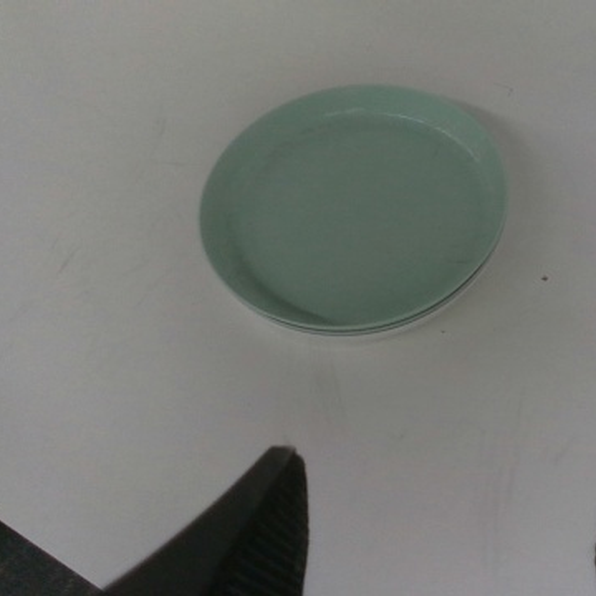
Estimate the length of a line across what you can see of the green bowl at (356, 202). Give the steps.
Physical span ≈ 18.5 cm
Opposite edges: (201, 210), (505, 210)
Span in pixels = 505 - 201 = 304 px
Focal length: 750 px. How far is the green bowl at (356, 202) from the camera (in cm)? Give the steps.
Depth = focal length × physical span / span in pixels = 750 × 18.5 / 304 = 45.6 cm
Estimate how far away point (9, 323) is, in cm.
45.9
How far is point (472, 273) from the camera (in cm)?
41.8
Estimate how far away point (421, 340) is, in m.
0.421
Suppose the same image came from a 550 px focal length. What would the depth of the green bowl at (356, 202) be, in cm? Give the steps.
Depth = focal length × physical span / span in pixels = 550 × 18.5 / 304 = 33.5 cm
